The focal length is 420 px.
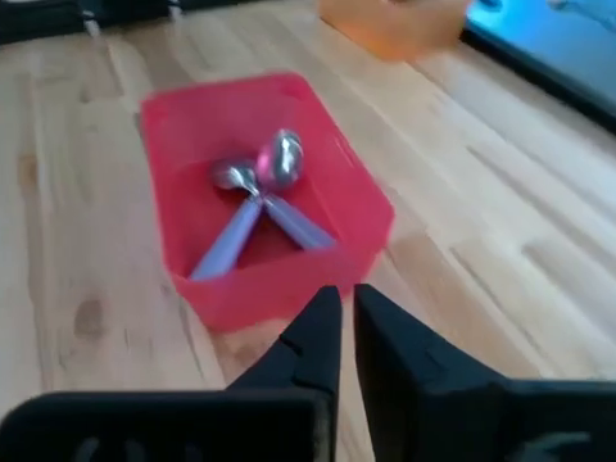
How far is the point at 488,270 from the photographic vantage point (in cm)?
29.0

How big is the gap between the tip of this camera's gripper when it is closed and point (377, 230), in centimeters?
14.5

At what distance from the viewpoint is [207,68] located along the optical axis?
0.474 m

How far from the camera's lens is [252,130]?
1.208ft

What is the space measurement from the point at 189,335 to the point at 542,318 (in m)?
0.222

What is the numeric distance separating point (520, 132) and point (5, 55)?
22.92 inches

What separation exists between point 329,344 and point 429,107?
0.403 m

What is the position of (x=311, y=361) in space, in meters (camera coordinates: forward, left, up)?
(0.065, 0.000, -0.020)

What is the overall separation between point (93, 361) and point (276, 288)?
0.117 m

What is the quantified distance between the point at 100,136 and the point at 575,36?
3.072 m

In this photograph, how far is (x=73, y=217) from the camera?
31.6cm

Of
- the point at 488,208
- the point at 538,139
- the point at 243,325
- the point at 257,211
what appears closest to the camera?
the point at 243,325

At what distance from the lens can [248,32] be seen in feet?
1.764

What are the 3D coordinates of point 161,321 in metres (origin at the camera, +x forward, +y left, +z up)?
(0.259, 0.092, -0.056)

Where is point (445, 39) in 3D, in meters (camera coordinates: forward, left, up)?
(0.500, -0.166, 0.231)

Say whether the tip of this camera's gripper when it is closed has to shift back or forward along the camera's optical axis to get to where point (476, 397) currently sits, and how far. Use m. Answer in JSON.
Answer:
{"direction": "back", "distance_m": 0.066}

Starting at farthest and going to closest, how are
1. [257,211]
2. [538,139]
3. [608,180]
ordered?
[538,139] > [608,180] > [257,211]

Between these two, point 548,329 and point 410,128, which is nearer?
point 548,329

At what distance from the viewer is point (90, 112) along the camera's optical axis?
41.2cm

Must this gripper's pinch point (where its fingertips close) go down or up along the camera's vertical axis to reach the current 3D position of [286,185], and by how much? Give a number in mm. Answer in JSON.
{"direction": "up", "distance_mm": 55}

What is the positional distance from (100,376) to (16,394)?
45 mm

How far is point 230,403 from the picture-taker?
0.113ft

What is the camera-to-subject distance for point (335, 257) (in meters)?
0.226

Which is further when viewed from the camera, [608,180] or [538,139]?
[538,139]

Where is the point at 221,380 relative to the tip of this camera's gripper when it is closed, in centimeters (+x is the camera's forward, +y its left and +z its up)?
(12.5, 5.9, -6.6)

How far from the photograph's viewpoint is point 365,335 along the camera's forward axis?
8.4 cm

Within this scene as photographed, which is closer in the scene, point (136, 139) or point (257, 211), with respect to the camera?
point (257, 211)
